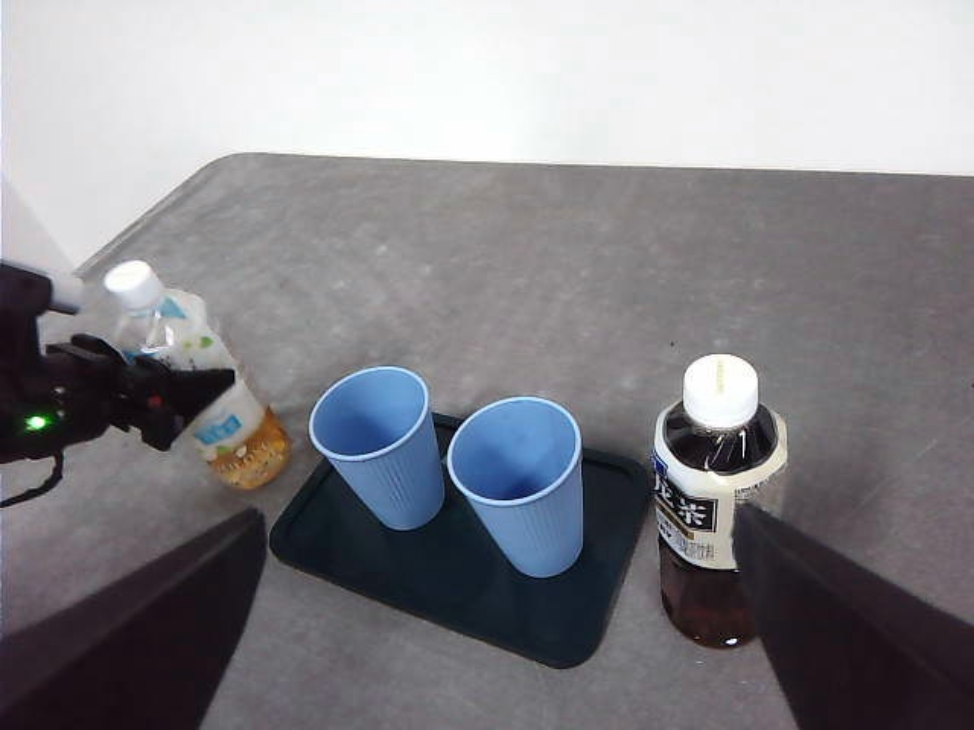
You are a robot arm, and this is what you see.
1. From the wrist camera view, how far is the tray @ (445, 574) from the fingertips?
Around 14.9 in
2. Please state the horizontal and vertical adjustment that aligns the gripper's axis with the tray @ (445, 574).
1.5 in to the left and 9.4 in down
